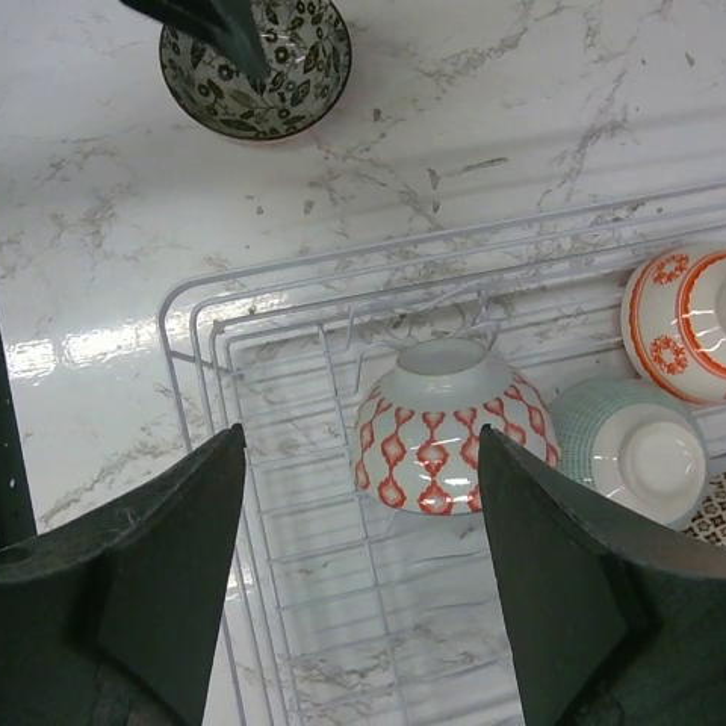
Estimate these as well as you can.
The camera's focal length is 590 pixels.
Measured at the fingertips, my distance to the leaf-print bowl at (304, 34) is 351 mm.
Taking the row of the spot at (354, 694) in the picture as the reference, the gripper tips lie above it.
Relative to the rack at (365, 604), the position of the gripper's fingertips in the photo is higher.
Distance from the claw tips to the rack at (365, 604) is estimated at 273 mm.
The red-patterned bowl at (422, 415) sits 141 mm from the gripper's fingertips.
